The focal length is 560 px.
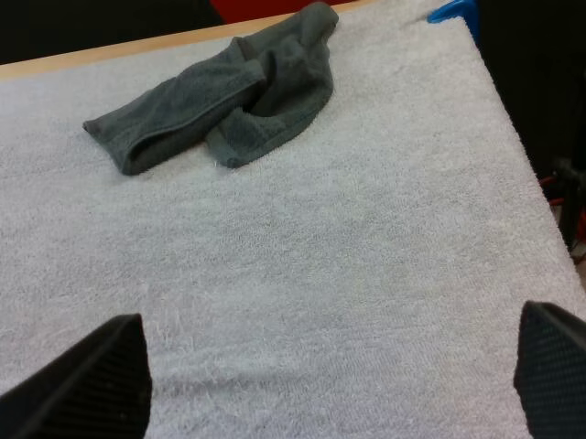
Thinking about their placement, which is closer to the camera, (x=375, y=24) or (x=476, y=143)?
(x=476, y=143)

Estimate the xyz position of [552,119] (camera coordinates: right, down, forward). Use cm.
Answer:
(46.9, -20.2, 104.2)

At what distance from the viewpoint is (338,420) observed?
32.4 centimetres

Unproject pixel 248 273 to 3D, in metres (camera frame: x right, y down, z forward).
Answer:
(-0.038, 0.034, 0.411)

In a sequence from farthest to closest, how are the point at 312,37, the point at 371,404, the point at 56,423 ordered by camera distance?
the point at 312,37, the point at 371,404, the point at 56,423

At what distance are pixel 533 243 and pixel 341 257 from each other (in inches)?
5.19

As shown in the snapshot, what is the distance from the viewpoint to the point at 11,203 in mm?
520

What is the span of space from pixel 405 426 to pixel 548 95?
87.4 centimetres

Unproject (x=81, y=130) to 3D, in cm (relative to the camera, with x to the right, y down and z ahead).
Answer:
(-22.6, -10.2, 58.4)

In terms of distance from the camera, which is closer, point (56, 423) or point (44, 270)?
point (56, 423)

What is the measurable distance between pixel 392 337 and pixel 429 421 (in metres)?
0.058

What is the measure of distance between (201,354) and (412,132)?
0.263m

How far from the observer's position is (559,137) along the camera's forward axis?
1059 mm

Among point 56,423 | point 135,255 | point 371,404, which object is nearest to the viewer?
point 56,423

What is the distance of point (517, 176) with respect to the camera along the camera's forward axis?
0.431 m

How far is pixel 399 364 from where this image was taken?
34.1cm

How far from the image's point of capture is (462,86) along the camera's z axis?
1.715 feet

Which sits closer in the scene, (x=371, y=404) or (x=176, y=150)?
(x=371, y=404)

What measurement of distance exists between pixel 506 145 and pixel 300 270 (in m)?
0.201

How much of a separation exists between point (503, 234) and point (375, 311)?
0.109 metres

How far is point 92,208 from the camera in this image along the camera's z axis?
494 mm

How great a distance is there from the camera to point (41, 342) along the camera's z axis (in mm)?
401

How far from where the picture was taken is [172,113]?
1.728 feet
